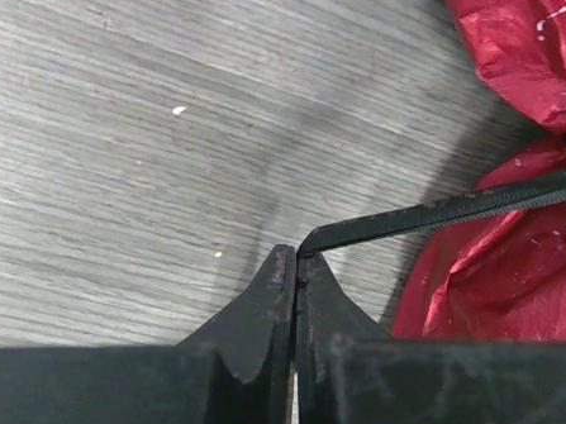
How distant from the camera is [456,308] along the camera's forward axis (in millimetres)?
158

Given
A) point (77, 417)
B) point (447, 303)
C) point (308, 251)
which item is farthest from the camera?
point (447, 303)

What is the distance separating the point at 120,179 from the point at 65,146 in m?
0.017

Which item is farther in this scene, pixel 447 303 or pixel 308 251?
pixel 447 303

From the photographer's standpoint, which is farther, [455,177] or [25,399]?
[455,177]

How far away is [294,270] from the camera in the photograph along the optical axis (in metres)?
0.124

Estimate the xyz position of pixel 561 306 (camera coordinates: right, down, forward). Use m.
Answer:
(0.071, 0.024, 0.136)

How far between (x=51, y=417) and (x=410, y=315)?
147 mm

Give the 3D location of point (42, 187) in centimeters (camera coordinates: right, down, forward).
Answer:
(-6.7, -0.7, 15.3)

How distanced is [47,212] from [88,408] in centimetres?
13.5

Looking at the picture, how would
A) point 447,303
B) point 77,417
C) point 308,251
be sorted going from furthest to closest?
point 447,303 → point 308,251 → point 77,417

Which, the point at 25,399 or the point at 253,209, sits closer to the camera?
the point at 25,399

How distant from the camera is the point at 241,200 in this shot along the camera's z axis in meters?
0.165

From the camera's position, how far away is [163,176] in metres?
0.159

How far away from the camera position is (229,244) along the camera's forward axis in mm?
169

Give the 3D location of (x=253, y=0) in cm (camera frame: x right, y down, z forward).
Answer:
(-0.8, -5.8, 14.8)

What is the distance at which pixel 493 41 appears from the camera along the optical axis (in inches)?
5.41

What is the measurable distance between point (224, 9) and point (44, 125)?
0.058 m

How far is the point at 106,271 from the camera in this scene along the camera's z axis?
0.164 m

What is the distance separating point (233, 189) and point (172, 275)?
0.033 m

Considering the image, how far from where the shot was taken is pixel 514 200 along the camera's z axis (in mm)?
121

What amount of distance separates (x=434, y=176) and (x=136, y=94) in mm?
95

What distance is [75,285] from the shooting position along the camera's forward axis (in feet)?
0.538
